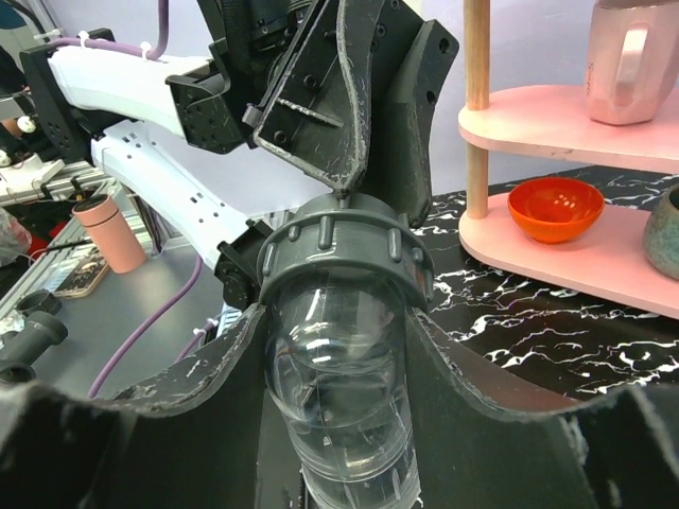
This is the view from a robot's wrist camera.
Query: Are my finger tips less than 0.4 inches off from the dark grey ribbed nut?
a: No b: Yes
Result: a
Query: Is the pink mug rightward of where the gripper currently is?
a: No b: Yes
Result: b
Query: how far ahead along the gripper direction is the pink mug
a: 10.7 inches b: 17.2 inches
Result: a
